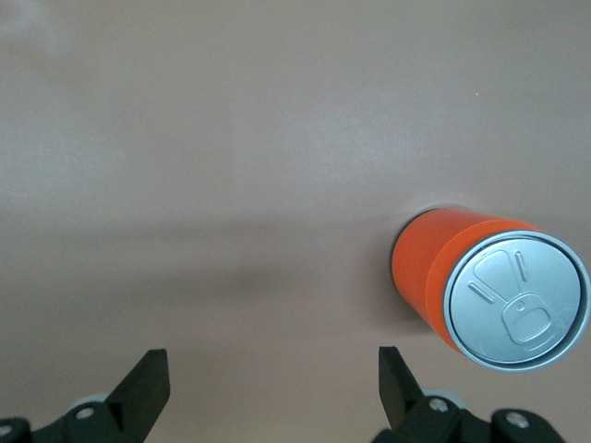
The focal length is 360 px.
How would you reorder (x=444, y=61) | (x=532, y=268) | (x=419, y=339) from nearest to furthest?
(x=532, y=268), (x=444, y=61), (x=419, y=339)

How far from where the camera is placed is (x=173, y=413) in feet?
2.119

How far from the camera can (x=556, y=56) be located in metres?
0.557

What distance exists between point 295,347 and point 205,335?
6.30 inches

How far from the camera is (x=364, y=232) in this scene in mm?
598

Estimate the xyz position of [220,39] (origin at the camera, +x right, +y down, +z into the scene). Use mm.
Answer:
(-122, -289, 559)

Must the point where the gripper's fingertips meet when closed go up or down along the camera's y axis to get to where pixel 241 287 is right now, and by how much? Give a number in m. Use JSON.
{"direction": "down", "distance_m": 0.051}

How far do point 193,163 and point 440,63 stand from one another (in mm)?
426

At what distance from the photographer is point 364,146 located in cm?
57.9

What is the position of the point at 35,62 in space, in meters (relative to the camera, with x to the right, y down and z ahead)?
(-0.419, -0.257, 0.566)

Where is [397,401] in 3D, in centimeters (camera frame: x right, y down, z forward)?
(3.5, 6.4, 12.6)

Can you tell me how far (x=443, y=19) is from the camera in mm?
551

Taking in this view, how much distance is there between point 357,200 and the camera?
1.939 ft

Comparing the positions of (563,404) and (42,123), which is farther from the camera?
(563,404)

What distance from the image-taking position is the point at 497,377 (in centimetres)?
63.0

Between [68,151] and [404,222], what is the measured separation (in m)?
0.569

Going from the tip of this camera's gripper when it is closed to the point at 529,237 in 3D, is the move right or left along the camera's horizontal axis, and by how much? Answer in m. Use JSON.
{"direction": "right", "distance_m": 0.269}

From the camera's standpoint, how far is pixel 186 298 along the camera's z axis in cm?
61.6

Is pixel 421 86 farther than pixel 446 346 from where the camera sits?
No

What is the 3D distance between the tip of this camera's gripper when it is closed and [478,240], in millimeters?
321

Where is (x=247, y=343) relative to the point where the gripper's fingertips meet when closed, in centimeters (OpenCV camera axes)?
(-7.8, 15.3, 46.2)

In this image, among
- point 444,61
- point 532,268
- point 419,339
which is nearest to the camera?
point 532,268

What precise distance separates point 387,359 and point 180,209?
19.77 inches

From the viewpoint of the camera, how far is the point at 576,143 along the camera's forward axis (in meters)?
0.573

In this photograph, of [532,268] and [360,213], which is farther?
[360,213]

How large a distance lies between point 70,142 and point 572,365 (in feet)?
3.084

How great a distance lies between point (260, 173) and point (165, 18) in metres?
0.282
